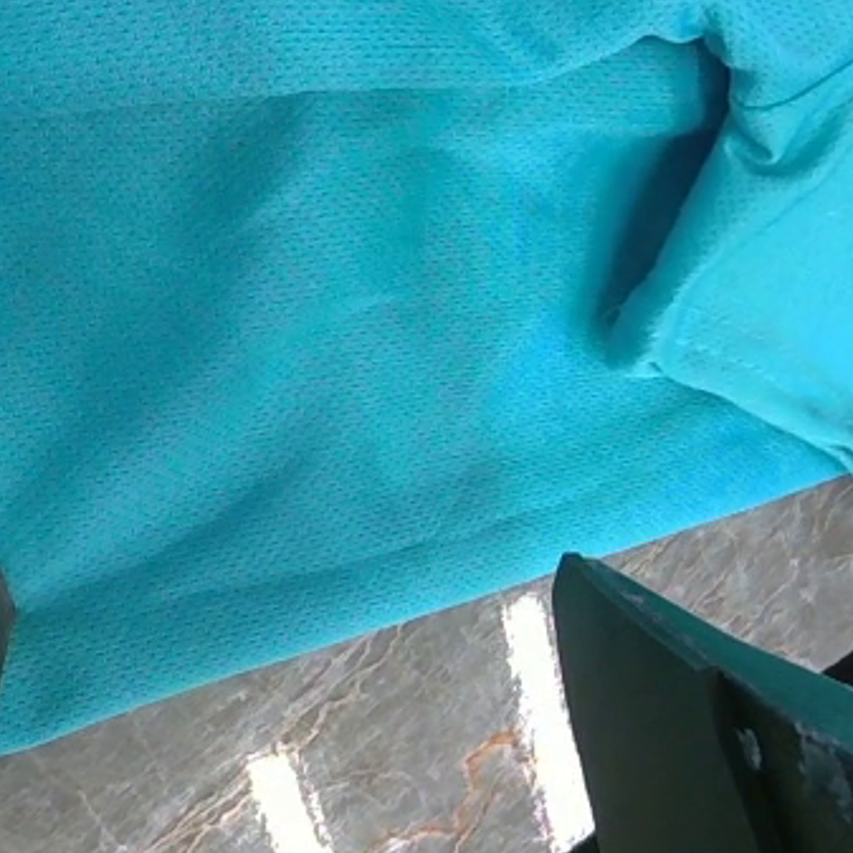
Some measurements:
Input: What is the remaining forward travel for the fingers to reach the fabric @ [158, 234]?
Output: 0.037 metres
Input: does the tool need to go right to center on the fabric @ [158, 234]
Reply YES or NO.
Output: NO
